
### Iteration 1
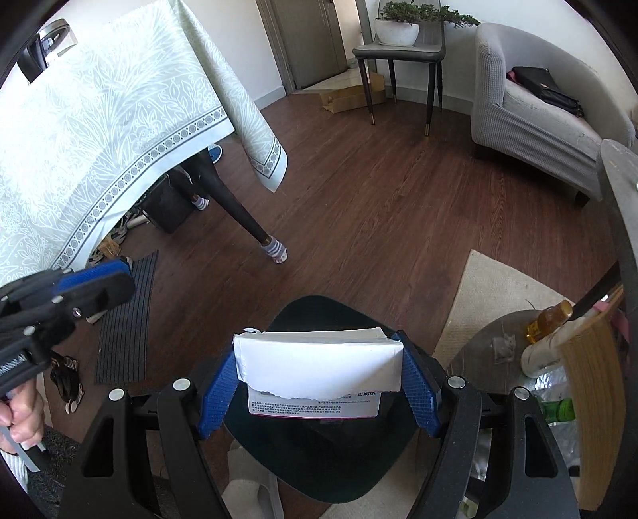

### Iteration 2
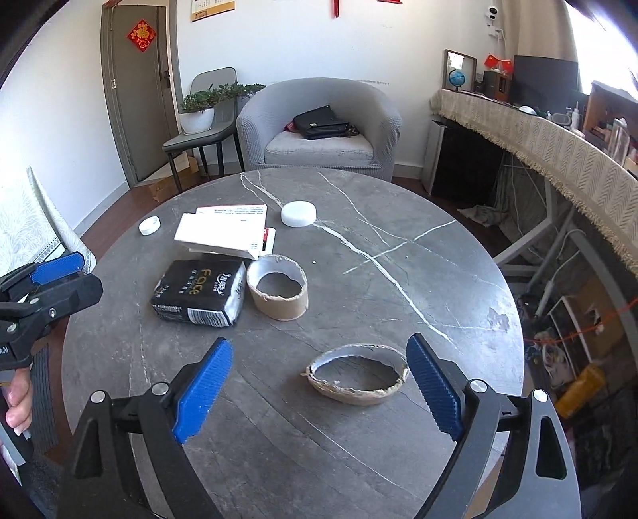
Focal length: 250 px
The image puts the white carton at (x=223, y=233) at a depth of 17.6cm.
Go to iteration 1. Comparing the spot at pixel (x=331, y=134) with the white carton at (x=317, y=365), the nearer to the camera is the white carton at (x=317, y=365).
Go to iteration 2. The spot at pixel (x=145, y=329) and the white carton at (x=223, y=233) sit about 10.9cm from each other.
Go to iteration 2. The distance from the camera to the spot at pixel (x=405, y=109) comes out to 125.5cm.
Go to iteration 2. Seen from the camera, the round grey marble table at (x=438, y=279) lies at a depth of 20.4cm.
